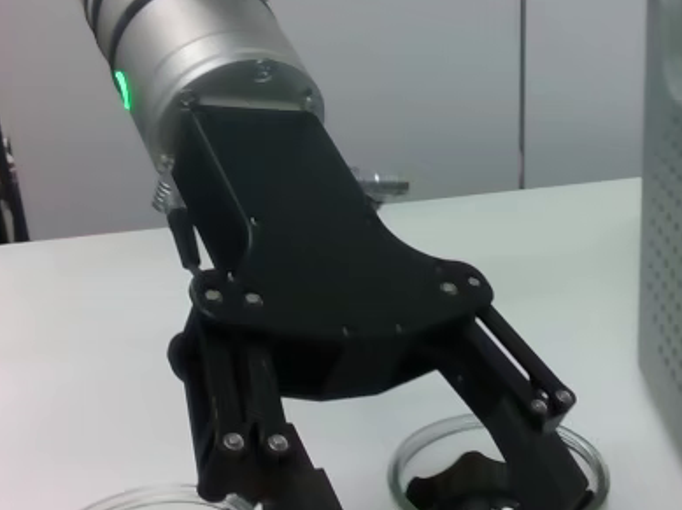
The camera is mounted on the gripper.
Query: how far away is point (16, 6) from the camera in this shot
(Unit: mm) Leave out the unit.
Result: 765
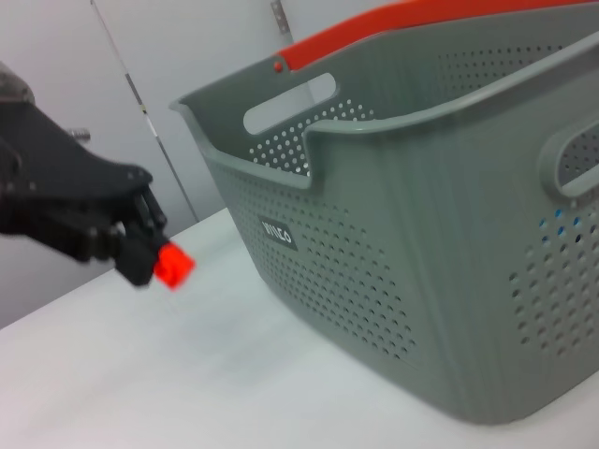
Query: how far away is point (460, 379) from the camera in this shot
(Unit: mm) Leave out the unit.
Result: 305
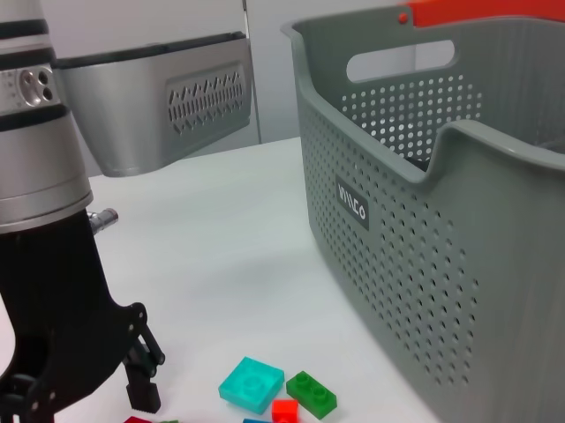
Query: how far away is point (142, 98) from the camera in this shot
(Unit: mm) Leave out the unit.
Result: 258
